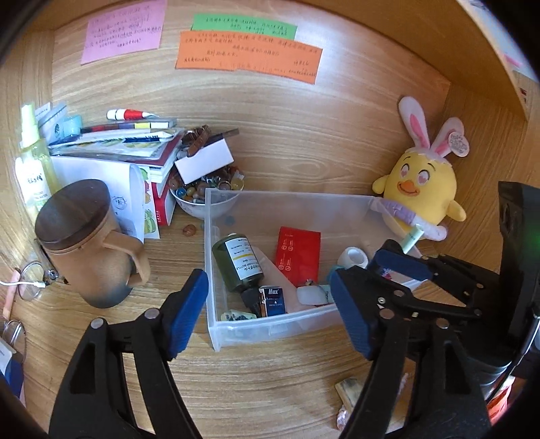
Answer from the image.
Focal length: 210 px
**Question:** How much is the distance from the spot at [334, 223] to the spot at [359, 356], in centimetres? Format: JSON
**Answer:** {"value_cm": 20.2}

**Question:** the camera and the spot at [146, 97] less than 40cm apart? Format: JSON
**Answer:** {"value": true}

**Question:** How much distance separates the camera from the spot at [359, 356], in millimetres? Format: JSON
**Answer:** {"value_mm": 180}

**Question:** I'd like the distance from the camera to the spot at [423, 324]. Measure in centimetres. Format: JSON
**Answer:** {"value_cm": 6.7}

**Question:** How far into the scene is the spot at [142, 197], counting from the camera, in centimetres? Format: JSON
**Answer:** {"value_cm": 21.7}

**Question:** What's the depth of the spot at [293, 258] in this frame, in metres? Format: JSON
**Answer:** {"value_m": 0.250}

